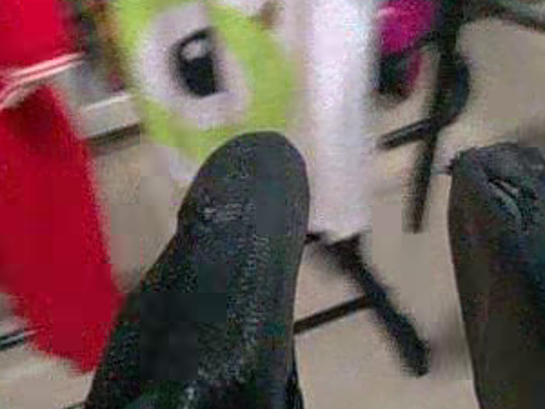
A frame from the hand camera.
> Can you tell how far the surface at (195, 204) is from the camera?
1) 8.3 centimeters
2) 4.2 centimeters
1
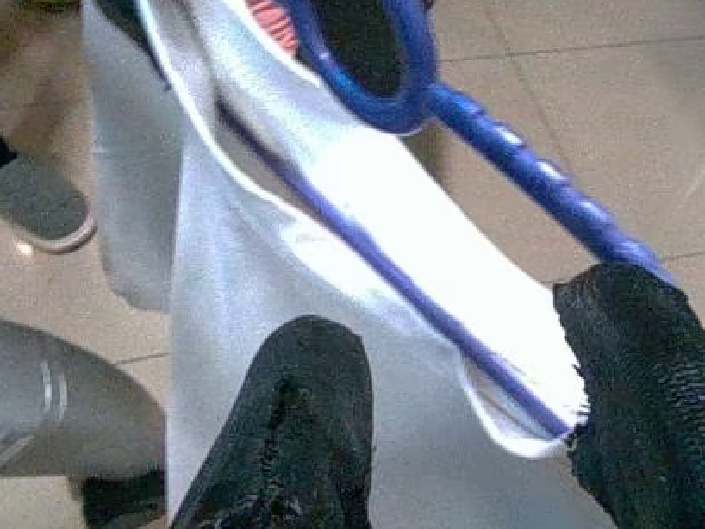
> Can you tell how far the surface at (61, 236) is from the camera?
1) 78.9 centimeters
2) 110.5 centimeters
2
